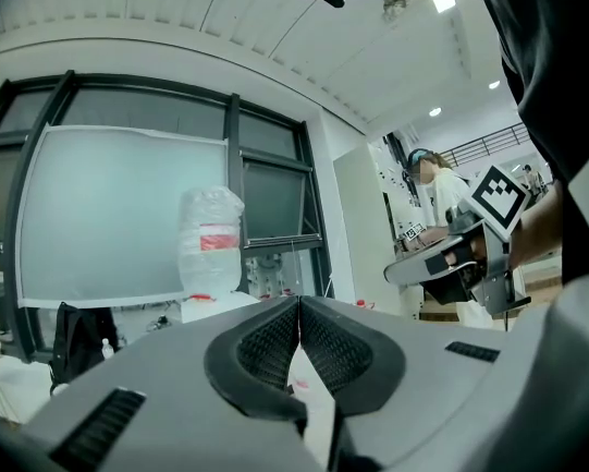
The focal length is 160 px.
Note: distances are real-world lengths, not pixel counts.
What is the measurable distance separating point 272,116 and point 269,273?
182.3cm

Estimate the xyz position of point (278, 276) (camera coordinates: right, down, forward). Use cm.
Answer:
(-16.6, 41.3, 165.8)

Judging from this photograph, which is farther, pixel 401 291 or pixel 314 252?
pixel 314 252

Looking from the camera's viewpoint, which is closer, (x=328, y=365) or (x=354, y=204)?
(x=328, y=365)

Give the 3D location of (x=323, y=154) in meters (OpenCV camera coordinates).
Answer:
(0.342, -0.945, 1.736)

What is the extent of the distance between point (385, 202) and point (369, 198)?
0.150 meters

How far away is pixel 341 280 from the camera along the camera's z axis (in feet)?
5.378

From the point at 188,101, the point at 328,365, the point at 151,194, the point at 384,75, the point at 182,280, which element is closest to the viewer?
the point at 328,365

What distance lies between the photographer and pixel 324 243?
5.830ft

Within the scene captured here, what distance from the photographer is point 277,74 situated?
1.287 m

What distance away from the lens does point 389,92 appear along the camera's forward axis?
1.613 m

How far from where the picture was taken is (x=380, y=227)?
1320mm

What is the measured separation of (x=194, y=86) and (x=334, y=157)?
1719mm

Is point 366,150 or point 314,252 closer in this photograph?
point 366,150

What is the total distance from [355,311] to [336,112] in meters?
2.518

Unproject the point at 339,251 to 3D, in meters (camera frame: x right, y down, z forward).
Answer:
(0.456, 0.161, 1.651)

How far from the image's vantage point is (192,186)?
44.78 inches

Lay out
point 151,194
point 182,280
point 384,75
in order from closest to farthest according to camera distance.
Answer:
point 182,280 < point 151,194 < point 384,75

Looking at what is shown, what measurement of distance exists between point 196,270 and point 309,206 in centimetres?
146.4

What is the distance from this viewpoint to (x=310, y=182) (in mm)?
1833

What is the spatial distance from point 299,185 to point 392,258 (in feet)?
4.068

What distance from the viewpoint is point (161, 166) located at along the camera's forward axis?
0.994 meters

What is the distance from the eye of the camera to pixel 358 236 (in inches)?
58.44
